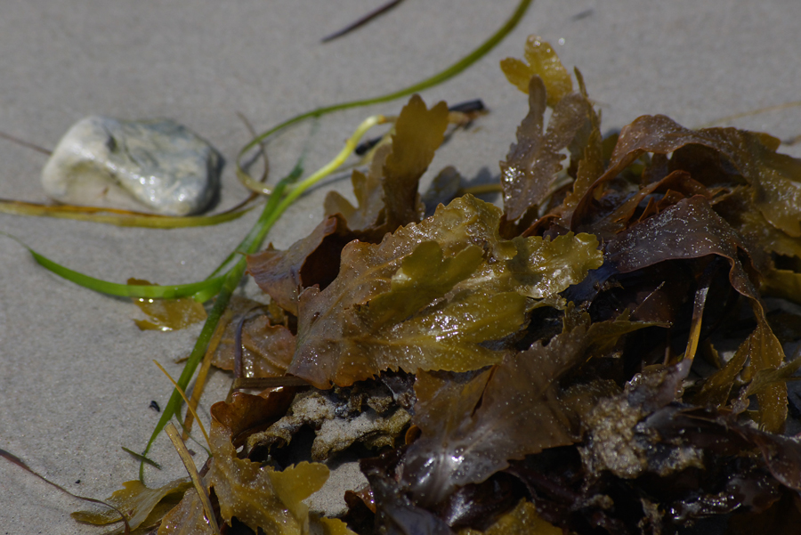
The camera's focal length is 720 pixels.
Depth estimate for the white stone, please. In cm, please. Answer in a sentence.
The z-distance from the camera to the white stone is 24.5 centimeters.
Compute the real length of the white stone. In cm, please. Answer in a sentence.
Lengthwise, the white stone comes in at around 5.8 centimeters.
